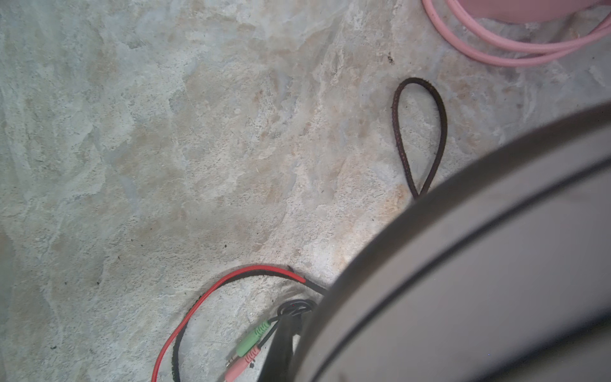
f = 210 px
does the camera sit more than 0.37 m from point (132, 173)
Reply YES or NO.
NO
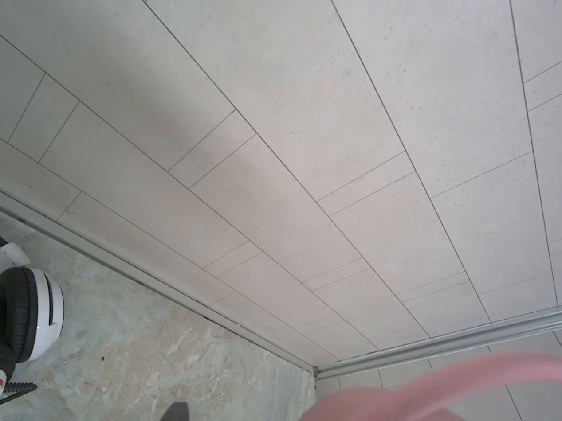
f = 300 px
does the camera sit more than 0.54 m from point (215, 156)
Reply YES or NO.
NO
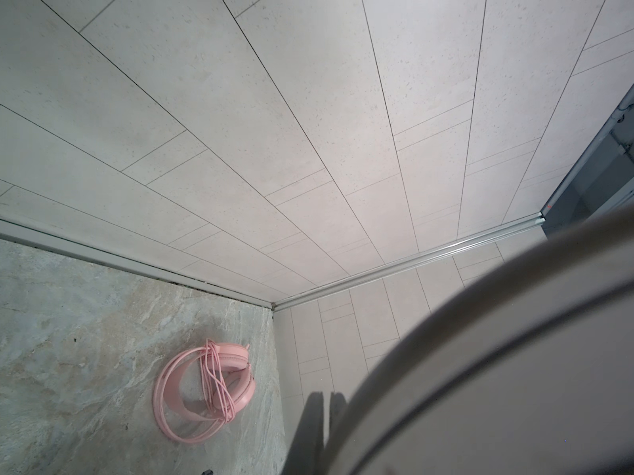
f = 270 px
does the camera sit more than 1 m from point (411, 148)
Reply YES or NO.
NO
